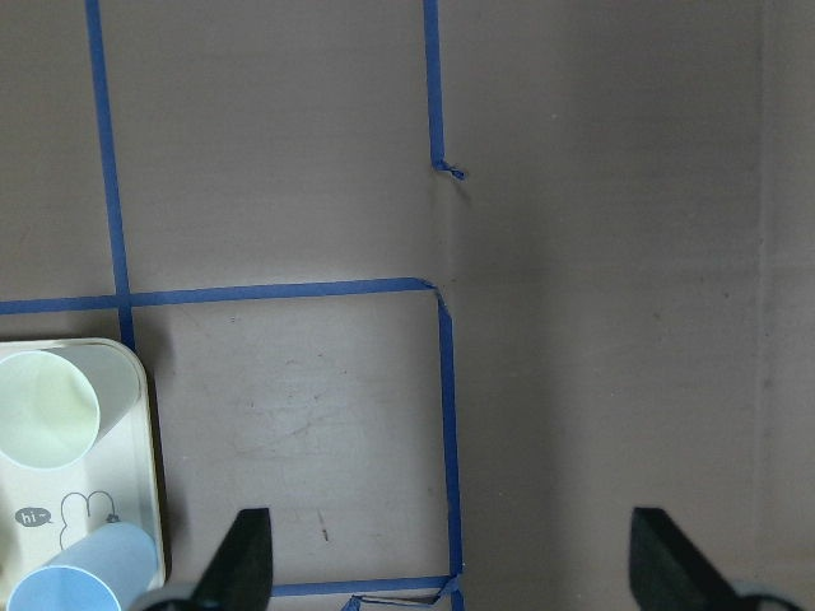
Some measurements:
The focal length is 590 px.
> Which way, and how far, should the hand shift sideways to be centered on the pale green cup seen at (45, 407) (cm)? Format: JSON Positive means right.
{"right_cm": -28.4}
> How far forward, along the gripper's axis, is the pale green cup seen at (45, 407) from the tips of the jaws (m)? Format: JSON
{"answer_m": 0.268}
